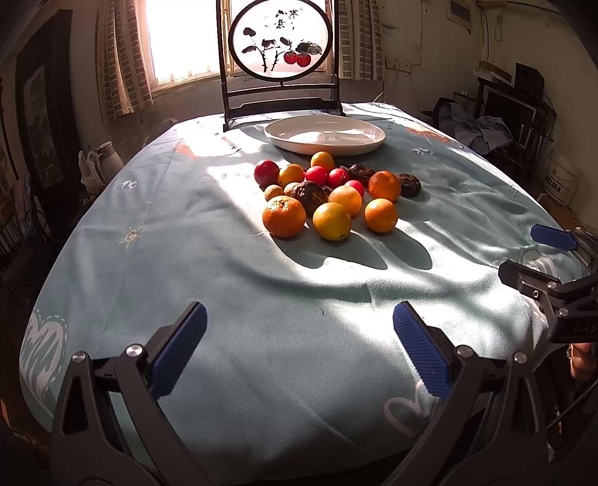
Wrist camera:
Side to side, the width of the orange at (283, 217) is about 4.4 cm.
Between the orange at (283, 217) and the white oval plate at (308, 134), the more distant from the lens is the white oval plate.
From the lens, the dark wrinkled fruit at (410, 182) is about 29.5 cm away.
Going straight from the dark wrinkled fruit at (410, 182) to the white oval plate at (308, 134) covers 29.1 cm.
